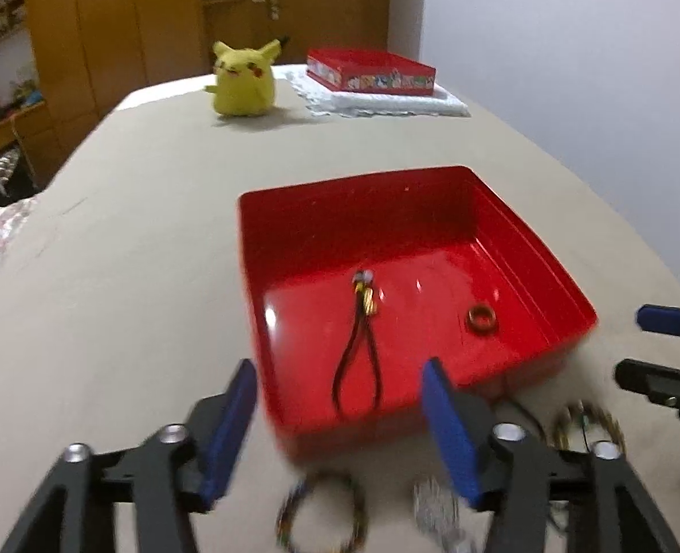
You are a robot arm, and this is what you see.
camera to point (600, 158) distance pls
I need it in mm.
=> 922 mm
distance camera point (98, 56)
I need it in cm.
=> 138.5 cm
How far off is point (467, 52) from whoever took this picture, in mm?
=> 1471 mm
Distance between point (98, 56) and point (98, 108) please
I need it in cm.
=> 34.5 cm
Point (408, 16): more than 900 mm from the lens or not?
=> yes
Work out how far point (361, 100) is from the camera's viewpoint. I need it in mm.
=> 632 mm
